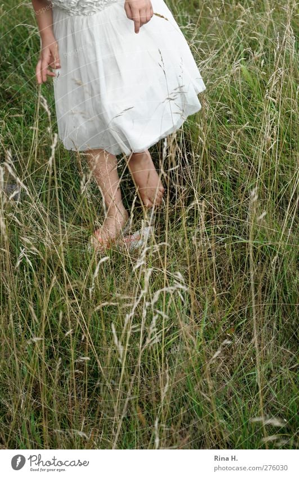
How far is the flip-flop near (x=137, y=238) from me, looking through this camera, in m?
2.55 m
